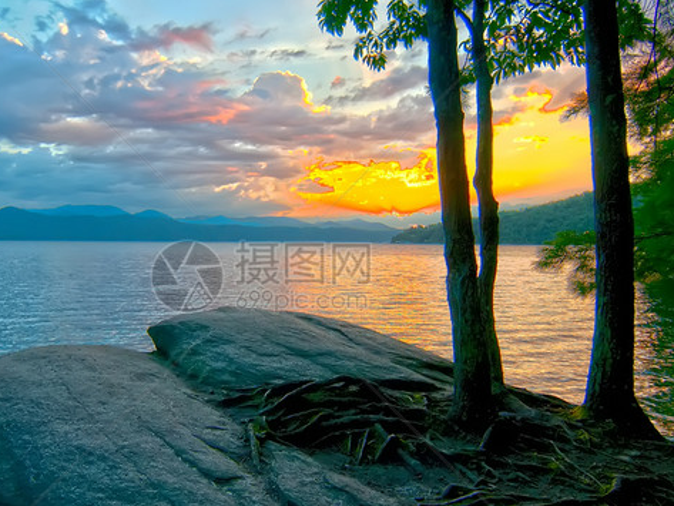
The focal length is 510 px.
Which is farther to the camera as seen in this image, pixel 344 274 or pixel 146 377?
pixel 344 274

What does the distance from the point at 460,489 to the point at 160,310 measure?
98.8 feet

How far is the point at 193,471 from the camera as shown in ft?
18.5

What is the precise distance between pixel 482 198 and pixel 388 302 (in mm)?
28915

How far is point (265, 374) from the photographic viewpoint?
382 inches

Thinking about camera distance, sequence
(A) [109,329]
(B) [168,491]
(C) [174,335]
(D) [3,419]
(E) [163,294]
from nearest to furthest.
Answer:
(B) [168,491] < (D) [3,419] < (C) [174,335] < (A) [109,329] < (E) [163,294]

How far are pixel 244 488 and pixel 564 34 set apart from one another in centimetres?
1087

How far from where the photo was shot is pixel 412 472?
671cm

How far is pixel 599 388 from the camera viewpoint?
9.02 m

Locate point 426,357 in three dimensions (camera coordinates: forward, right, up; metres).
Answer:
(12.67, 2.07, -2.58)

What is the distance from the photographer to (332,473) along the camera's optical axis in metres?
6.19

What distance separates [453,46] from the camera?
8.03 m

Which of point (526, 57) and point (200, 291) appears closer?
point (526, 57)

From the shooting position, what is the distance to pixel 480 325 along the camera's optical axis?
8.18 m

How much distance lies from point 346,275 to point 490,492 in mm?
63114

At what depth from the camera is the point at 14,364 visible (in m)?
8.46

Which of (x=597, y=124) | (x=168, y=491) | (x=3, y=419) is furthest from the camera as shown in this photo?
(x=597, y=124)

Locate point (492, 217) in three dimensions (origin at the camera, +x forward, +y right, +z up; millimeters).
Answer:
(11504, 3190, 707)

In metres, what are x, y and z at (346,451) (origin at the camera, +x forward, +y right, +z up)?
(7.21, 0.10, -2.85)

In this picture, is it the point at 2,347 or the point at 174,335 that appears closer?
the point at 174,335

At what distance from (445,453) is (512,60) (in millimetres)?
9134

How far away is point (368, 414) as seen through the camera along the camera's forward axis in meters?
8.17

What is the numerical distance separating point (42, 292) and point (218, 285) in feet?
58.8
